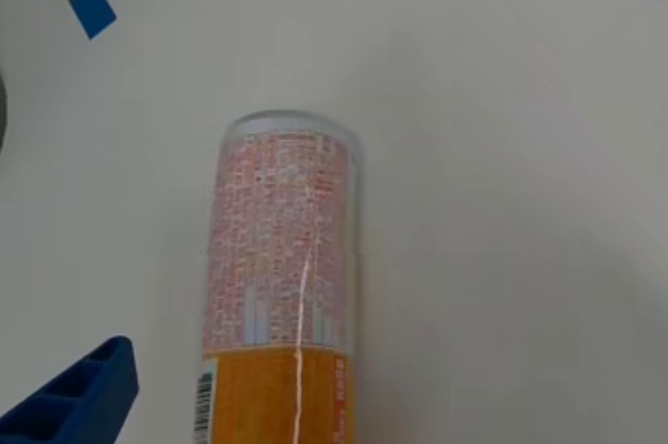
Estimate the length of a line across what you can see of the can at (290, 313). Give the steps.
Actual size ≈ 5.0 cm
Edges: (206, 312), (353, 315)
Size in the image = √((353 − 206)² + (315 − 312)²) = 147 px
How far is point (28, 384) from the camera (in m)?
0.323
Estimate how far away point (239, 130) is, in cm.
28.3
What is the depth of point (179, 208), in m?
0.337
